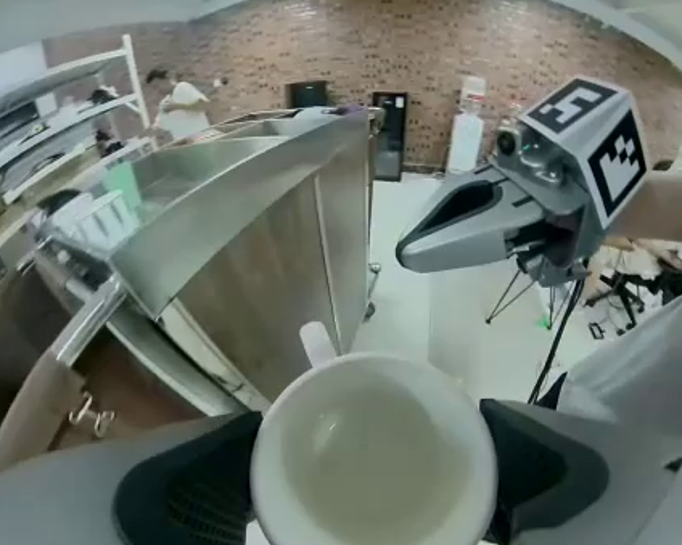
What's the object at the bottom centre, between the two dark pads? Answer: It's a white mug with a handle.
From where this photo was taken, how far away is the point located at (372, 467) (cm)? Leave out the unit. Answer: 7.9
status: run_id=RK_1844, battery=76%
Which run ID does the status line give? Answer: RK_1844
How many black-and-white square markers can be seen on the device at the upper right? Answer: Two
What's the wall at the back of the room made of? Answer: Brick
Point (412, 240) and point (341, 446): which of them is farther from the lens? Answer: point (412, 240)
